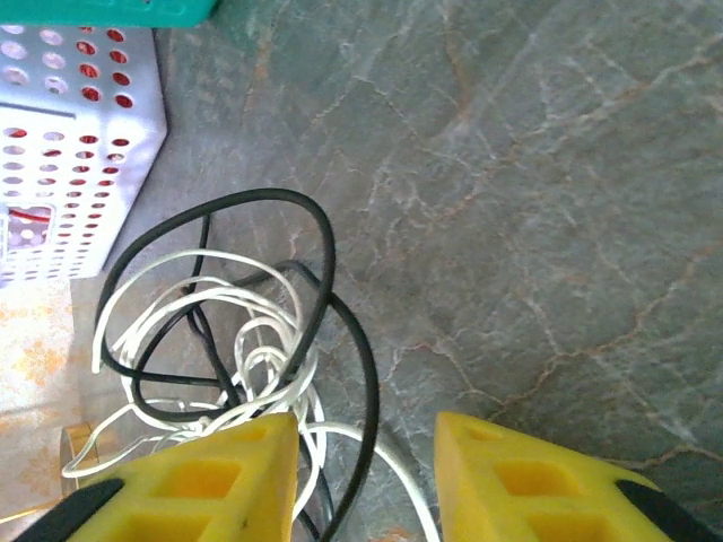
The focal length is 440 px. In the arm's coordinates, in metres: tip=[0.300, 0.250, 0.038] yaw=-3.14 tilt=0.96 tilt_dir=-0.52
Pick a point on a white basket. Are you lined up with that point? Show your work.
White basket: pixel (84, 130)
Where the gripper would land if lowered vertically: (436, 410)
Gap right in the picture ≈ -0.192 m
Gap up in the picture ≈ 0.100 m
Picture right, in the arm's axes = (cos(yaw), sin(yaw)) = (cos(-3.14), sin(-3.14)) = (-1.000, -0.002)
Picture up, in the arm's axes = (-sin(yaw), cos(yaw)) = (0.002, -1.000)
Move = gap right · picture right + gap up · picture up = -0.192 · (-1.000, -0.002) + 0.100 · (0.002, -1.000) = (0.192, -0.100) m
Target = tip + move = (0.300, 0.250) + (0.192, -0.100) = (0.492, 0.150) m
Length of the move = √(0.192² + (-0.100)²) = 0.216 m
Lined up (within 0.02 m)? 0.216 ≥ 0.02, so no
